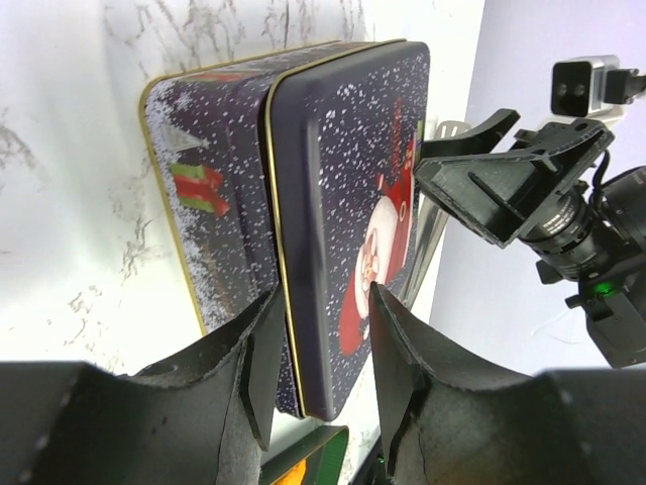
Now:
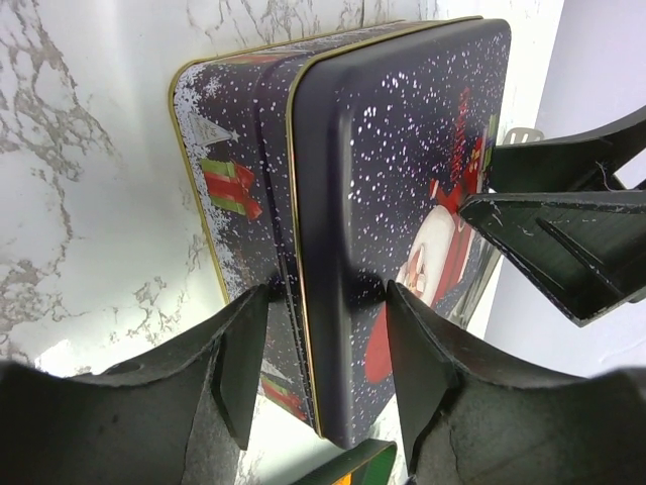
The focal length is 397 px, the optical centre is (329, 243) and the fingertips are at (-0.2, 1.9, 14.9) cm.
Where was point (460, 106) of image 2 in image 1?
[395, 112]
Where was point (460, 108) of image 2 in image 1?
[395, 114]
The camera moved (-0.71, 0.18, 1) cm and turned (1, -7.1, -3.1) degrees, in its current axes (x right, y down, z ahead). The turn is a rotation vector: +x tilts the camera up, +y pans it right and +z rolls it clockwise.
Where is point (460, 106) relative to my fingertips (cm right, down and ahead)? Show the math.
Same point in image 1: (395, 112)
Lens distortion: too large to triangulate
Estimated depth: about 16.4 cm
Right of the camera = (x - centre x) * depth / focal length = (460 - 329) * 16.4 / 397 = 5.4 cm
Down from the camera = (y - centre y) * depth / focal length = (106 - 243) * 16.4 / 397 = -5.7 cm
From the fingertips = (right, down, depth) - fingertips = (5.4, -5.7, 16.4) - (-0.2, 1.9, 14.9) = (5.6, -7.6, 1.5) cm
Between the fingers? no
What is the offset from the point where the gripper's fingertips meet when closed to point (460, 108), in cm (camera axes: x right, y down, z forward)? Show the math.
Same point in image 1: (395, 114)
Lens distortion: too large to triangulate
Estimated depth: about 16.4 cm
Right of the camera = (x - centre x) * depth / focal length = (460 - 329) * 16.4 / 397 = 5.4 cm
Down from the camera = (y - centre y) * depth / focal length = (108 - 243) * 16.4 / 397 = -5.6 cm
From the fingertips = (right, down, depth) - fingertips = (5.4, -5.6, 16.4) - (-0.2, 1.9, 14.9) = (5.6, -7.5, 1.5) cm
Between the fingers? no
